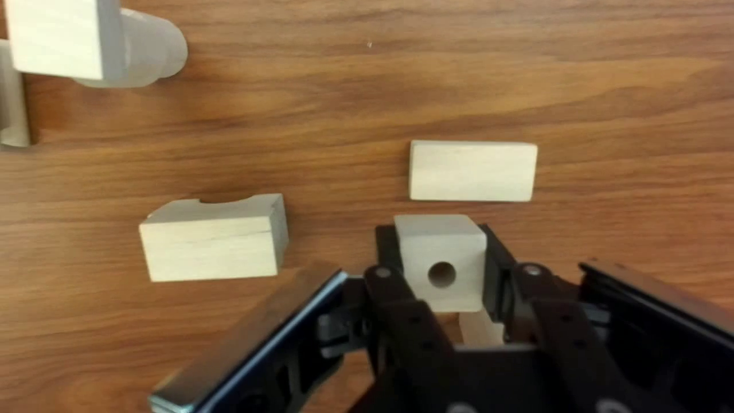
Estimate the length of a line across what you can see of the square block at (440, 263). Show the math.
True size ≈ 3.8 cm
Opposite edges: (440, 215), (441, 311)
Size in pixels = √((441 - 440)² + (311 - 215)²) = 96 px
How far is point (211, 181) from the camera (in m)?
0.23
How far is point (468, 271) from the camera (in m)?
0.15
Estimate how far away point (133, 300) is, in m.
0.25
